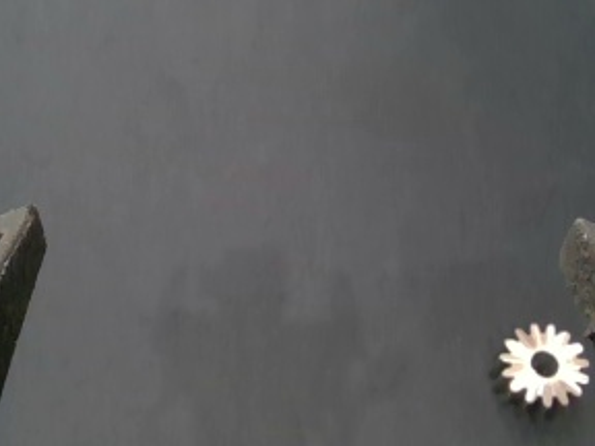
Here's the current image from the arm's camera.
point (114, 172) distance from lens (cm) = 50
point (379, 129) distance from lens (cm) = 52
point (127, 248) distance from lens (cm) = 47
